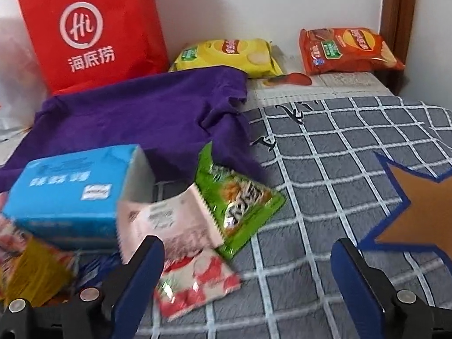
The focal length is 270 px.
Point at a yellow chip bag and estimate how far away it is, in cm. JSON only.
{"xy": [252, 57], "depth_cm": 43.3}
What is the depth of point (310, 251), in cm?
20.3
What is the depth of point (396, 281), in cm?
17.4
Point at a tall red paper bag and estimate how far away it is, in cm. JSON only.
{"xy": [91, 15], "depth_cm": 32.9}
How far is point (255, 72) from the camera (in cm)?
42.6
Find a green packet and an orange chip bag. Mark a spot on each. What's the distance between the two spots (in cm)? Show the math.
Green packet: pixel (242, 204), depth ≈ 21.5 cm
Orange chip bag: pixel (326, 49), depth ≈ 43.7 cm
Gap in the image plane ≈ 28.1 cm
Depth gap = 43.7 − 21.5 = 22.2 cm
Distance = √(gap in the image plane² + depth gap²) = √(28.1² + 22.2²) = 35.8 cm
